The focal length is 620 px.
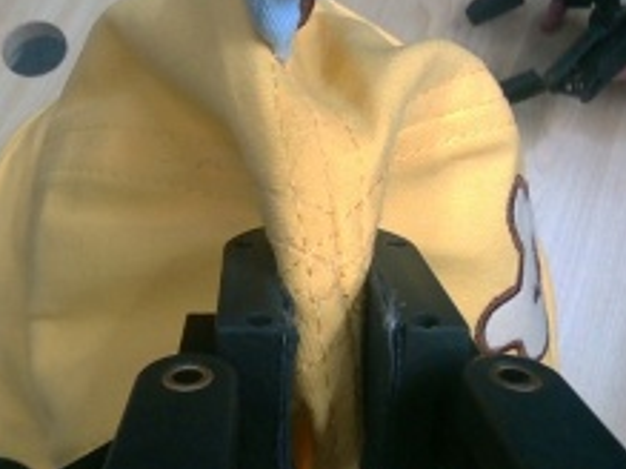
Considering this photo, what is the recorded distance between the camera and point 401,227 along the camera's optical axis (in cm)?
13.4

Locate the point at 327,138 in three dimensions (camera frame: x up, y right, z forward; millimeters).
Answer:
(15, 2, 97)

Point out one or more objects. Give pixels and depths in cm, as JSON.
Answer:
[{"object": "yellow cap", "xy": [121, 247], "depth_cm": 14.6}]

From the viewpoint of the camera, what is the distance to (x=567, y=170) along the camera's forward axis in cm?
47.8

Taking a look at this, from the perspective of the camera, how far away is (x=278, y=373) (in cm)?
8.0

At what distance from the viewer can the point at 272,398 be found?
3.14 inches

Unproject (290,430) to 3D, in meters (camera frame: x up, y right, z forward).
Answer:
(-0.026, -0.003, 0.083)

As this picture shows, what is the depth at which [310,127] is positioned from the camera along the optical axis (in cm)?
9.5

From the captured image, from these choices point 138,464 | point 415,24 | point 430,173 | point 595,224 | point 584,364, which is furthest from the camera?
point 415,24

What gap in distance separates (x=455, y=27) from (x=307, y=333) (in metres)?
0.468

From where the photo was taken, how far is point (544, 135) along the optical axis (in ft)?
1.591

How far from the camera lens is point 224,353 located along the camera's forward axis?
0.079 metres

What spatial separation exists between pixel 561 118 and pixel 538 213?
0.082 metres

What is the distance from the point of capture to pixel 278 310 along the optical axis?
0.274 feet

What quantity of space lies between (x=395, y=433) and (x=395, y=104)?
0.062 m

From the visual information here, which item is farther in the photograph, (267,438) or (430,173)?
(430,173)

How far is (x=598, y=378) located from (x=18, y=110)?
0.452 m

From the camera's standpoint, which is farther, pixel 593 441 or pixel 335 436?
pixel 335 436
